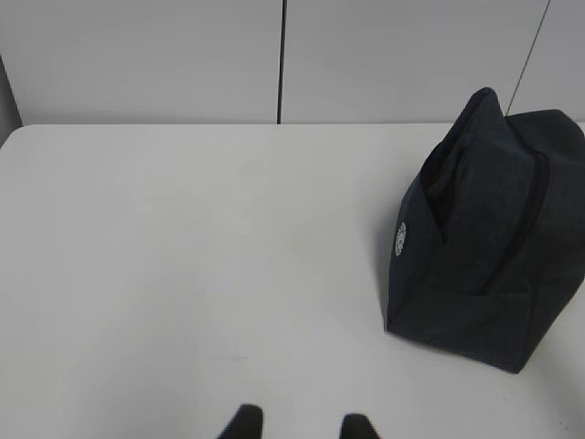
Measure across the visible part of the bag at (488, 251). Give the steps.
Actual size ≈ 22.6 cm
Endpoints: (456, 352), (533, 112)
Apparent size = √((533 − 456)² + (352 − 112)²) = 252 px
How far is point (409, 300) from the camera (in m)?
0.37
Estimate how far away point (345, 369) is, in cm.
38.1
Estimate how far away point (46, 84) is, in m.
0.60
